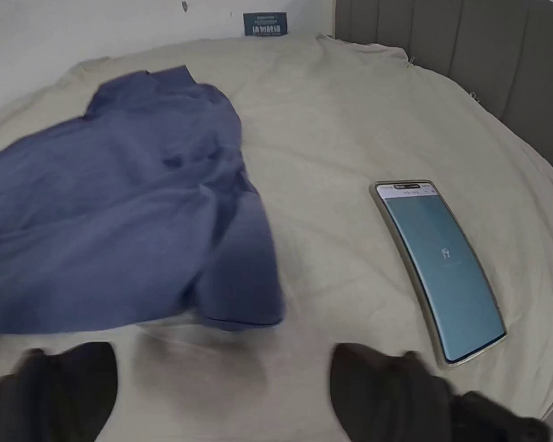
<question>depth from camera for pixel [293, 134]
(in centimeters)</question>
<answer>Roughly 27.6 centimeters.</answer>
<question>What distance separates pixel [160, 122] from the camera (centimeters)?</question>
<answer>Roughly 27.7 centimeters from the viewpoint.</answer>
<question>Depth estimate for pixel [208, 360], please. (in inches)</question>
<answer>Roughly 5.0 inches.</answer>
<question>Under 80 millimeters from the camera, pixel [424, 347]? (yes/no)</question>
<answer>No.</answer>
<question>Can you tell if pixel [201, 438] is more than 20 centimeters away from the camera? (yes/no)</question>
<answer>No.</answer>
